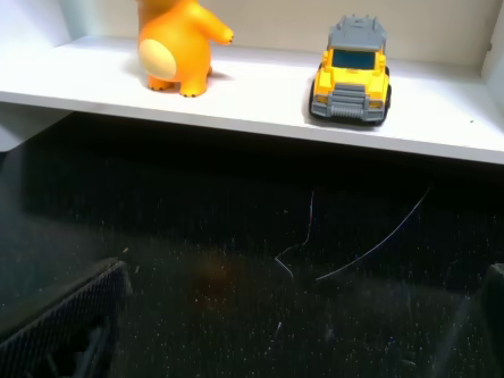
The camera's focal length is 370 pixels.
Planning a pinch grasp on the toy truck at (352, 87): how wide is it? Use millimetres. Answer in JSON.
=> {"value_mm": 49}
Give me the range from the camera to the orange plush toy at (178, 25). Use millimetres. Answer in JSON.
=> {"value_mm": 308}
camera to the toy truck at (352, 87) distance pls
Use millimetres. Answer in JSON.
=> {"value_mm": 264}
